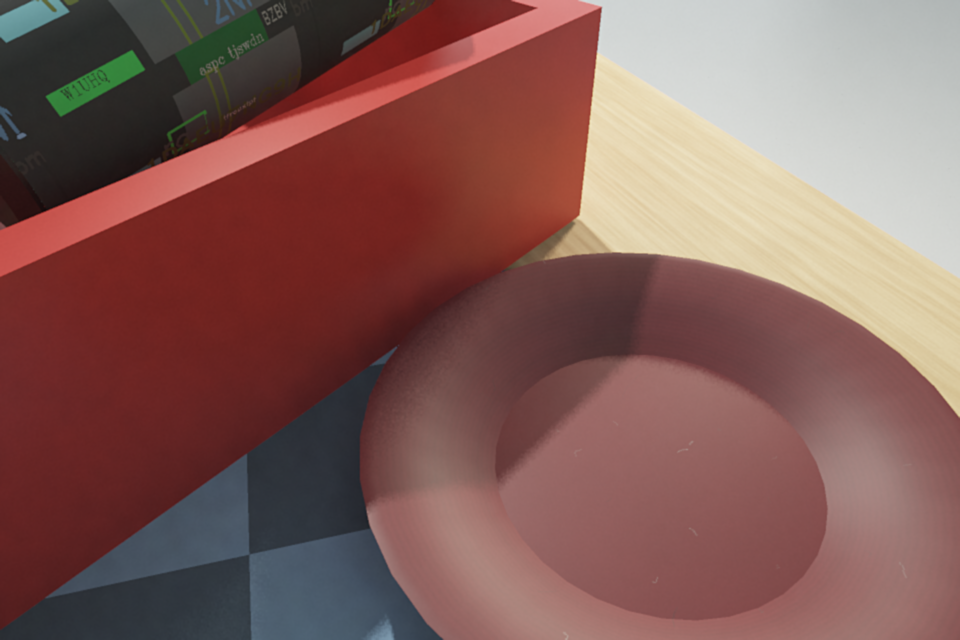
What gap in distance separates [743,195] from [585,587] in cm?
18.6

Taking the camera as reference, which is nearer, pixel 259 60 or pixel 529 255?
pixel 259 60

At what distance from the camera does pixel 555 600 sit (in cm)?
15.2

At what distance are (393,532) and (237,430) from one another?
5.5cm

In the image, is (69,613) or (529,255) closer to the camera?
(69,613)

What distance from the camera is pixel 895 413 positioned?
18.3 cm

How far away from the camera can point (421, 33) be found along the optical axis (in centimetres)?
26.3

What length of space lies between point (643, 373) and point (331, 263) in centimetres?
9.0

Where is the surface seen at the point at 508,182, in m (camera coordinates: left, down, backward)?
(-0.009, -0.042, -0.229)

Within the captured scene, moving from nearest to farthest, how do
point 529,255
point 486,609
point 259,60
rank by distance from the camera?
point 486,609 < point 259,60 < point 529,255

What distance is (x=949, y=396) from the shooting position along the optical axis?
0.21 metres

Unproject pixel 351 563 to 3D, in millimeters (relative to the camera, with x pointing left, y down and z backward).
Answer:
(29, 55, -167)

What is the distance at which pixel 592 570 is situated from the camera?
0.16 m

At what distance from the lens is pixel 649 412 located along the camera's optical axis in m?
0.20

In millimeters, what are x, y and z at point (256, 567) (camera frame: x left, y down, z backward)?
(50, 55, -166)

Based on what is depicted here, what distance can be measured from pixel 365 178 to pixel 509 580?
9.8 cm

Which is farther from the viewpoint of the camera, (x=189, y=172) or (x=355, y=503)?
(x=355, y=503)

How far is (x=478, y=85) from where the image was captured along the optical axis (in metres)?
0.20

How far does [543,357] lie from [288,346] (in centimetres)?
7.0

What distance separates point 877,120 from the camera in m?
1.97

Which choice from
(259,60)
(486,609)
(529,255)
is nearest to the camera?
(486,609)

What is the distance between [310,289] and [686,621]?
0.11m

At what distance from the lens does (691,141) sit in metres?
0.32
